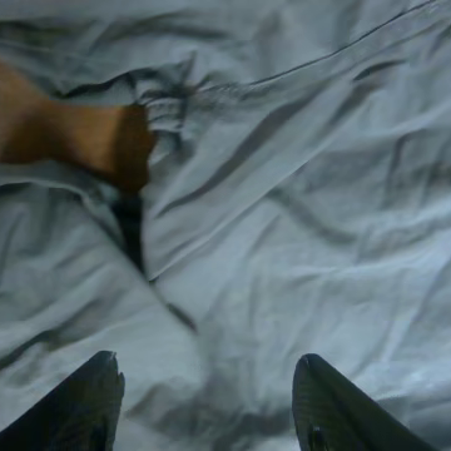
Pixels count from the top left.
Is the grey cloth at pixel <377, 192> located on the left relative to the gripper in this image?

no

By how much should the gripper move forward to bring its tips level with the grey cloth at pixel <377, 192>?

approx. 10.7 cm

